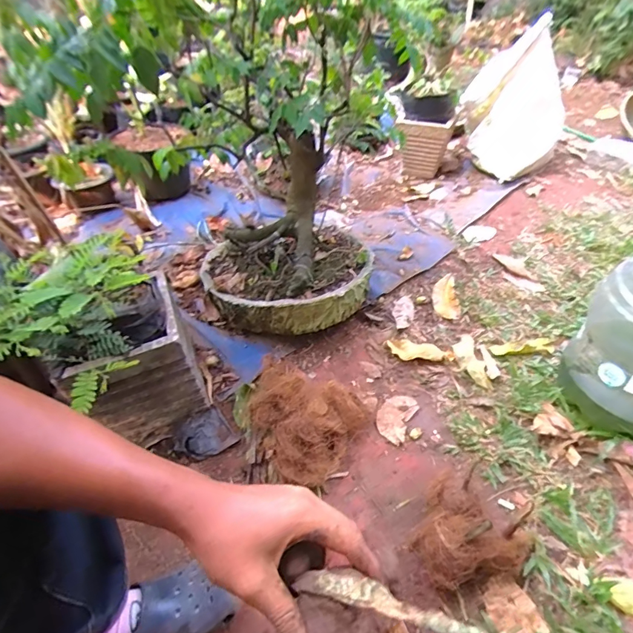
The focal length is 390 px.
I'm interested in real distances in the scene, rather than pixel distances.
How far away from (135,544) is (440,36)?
2.342 m

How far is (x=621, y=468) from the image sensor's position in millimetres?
765

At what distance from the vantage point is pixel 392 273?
1.152m

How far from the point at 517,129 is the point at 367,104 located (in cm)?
94.2

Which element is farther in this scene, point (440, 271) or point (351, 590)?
point (440, 271)

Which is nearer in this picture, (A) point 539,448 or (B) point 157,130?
(A) point 539,448

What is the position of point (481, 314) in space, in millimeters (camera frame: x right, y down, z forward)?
(446, -4, 1068)

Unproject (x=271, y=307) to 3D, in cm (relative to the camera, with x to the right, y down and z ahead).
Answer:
(-9.9, -2.1, 86.6)

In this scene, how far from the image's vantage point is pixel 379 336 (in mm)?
1015

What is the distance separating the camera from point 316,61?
0.837m

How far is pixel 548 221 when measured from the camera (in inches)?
54.55

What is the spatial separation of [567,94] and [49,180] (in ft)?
8.716

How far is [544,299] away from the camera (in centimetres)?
110.3

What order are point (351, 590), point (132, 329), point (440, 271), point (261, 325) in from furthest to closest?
point (440, 271) → point (261, 325) → point (132, 329) → point (351, 590)

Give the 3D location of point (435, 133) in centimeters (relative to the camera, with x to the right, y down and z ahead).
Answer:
(46.0, -70.9, 152.7)

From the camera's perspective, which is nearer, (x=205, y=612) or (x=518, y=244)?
(x=205, y=612)

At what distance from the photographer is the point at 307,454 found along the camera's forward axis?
0.731 m

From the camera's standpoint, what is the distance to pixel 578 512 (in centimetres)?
70.5

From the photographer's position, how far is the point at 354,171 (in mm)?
1698

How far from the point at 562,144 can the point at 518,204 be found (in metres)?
0.645

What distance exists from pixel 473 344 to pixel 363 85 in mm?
755

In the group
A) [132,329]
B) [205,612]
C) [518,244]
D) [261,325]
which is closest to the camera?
[205,612]

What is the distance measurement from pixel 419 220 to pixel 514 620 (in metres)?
1.118
